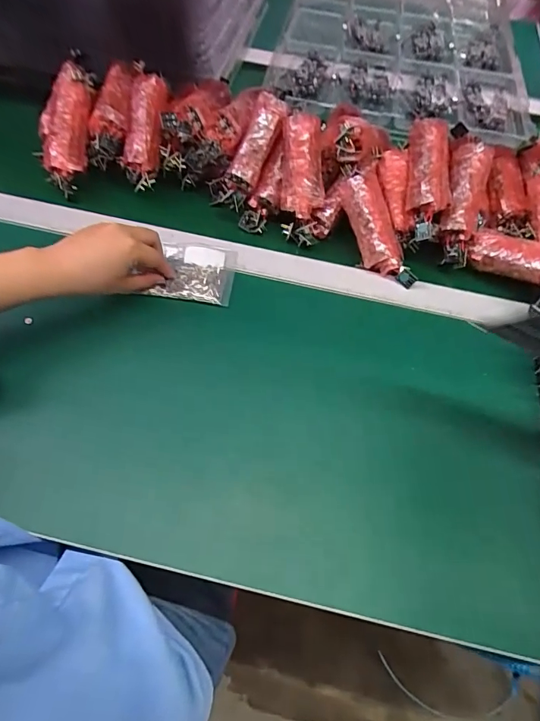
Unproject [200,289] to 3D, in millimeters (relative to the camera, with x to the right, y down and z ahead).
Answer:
(-72, -73, 450)

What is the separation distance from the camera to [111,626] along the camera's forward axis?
10.14 inches

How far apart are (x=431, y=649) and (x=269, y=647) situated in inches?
14.36

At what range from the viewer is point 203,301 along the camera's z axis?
1.477ft

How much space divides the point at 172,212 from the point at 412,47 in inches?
23.00

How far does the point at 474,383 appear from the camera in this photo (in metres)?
0.417

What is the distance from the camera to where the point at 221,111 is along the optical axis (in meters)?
0.463

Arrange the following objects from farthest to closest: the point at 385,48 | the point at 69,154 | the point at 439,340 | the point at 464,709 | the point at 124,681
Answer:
the point at 464,709 → the point at 385,48 → the point at 69,154 → the point at 439,340 → the point at 124,681

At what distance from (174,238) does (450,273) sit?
318 mm

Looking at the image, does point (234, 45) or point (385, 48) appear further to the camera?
point (385, 48)

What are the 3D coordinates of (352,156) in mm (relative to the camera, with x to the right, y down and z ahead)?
(90, -222, 475)

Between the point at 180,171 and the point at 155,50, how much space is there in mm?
200

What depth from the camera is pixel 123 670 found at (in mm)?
222

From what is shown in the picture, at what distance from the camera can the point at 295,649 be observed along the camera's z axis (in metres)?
1.026

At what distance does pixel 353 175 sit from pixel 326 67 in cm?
32.8

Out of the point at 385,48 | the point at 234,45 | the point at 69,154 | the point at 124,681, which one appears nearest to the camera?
the point at 124,681

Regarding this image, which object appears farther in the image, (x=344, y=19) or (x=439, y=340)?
(x=344, y=19)

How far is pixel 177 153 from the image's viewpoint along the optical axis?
19.74 inches

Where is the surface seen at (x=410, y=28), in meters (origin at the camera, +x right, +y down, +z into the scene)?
(0.260, -0.614, 0.805)

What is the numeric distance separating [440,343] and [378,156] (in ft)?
0.752

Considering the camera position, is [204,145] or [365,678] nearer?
[204,145]

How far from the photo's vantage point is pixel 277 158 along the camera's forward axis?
0.483 m

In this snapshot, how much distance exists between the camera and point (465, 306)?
0.470m
